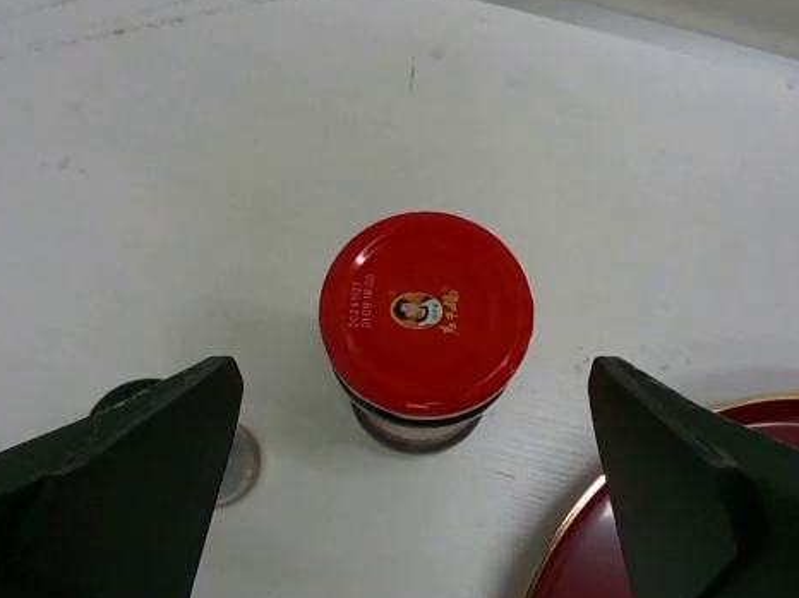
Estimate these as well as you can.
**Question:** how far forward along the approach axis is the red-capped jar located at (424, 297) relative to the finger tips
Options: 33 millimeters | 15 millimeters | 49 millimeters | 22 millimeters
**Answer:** 49 millimeters

